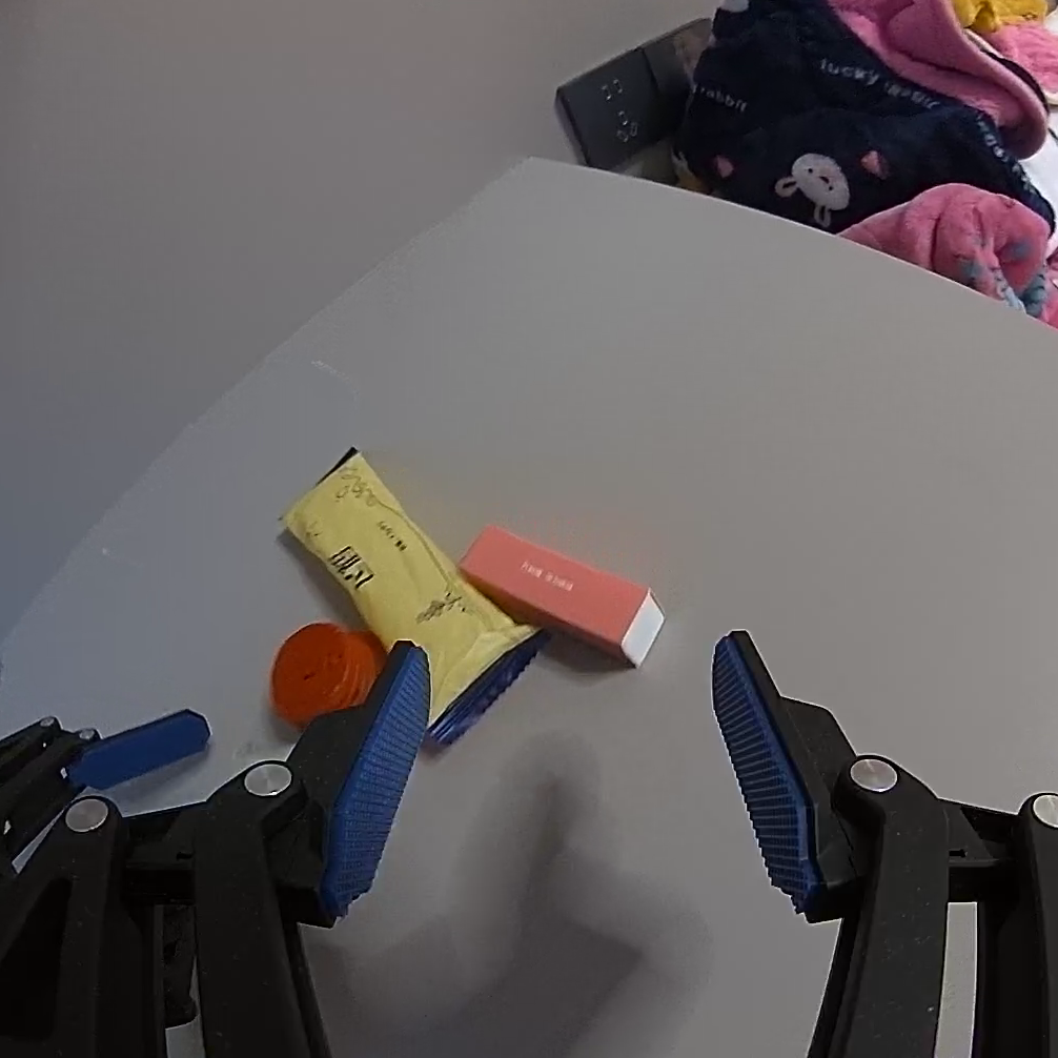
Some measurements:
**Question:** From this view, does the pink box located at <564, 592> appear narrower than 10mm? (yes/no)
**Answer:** No.

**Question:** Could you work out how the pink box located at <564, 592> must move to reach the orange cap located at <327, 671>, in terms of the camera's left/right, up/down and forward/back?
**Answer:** Left 75mm, down 27mm, back 2mm.

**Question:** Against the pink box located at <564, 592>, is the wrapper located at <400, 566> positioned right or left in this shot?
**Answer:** Left.

